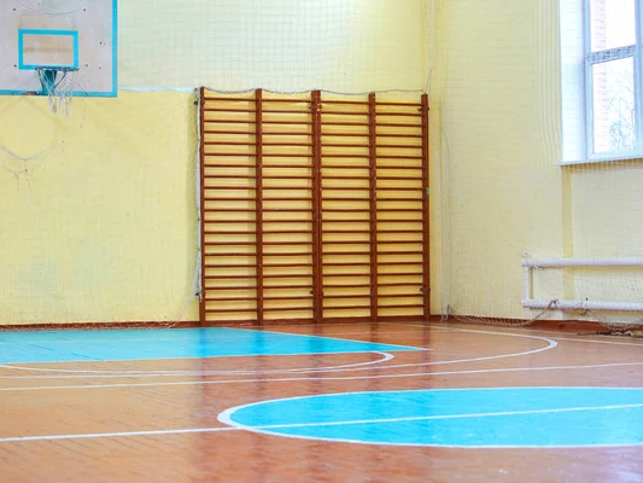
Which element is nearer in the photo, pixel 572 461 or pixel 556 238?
pixel 572 461

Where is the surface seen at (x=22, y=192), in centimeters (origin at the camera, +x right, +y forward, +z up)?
(-365, 1268, 60)

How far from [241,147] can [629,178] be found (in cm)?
489

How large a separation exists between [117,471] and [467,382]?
321 cm

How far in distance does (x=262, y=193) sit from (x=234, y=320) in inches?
65.2

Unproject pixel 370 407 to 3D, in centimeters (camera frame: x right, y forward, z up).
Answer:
(25, 535, -85)

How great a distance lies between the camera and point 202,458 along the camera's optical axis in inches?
155

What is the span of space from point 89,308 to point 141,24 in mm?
3633

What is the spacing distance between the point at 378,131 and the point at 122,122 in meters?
3.34

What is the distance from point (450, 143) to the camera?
1371cm

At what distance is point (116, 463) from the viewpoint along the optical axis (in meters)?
3.88

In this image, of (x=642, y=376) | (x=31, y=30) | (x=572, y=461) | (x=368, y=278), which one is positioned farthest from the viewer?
(x=368, y=278)

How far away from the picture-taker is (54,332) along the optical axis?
12.2m

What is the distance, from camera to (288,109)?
13.6m

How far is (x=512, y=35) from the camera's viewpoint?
1260 cm

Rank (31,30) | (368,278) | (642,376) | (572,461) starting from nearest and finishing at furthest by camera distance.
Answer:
1. (572,461)
2. (642,376)
3. (31,30)
4. (368,278)

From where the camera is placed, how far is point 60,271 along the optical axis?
1279 cm

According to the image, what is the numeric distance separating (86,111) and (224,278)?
2.70 m

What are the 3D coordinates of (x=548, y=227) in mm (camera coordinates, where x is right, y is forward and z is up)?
(2621, 12064, 160)

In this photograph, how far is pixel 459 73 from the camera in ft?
44.3

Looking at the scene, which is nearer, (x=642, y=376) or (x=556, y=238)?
(x=642, y=376)

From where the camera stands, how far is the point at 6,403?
18.6 feet
